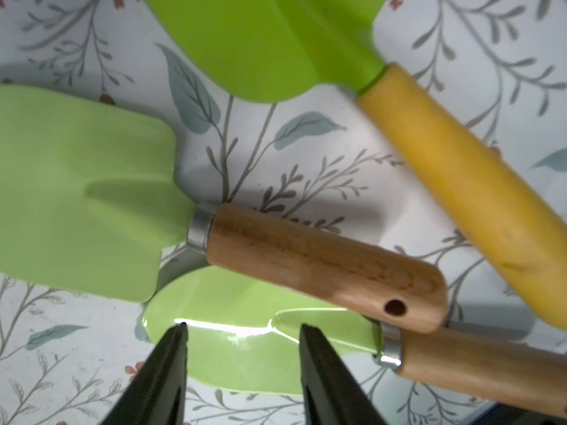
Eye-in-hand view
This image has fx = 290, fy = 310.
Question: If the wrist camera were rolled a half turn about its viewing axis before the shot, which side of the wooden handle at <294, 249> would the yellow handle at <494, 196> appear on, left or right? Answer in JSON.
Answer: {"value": "left"}

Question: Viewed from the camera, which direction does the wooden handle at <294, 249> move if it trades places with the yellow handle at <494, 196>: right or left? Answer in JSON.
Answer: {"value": "right"}

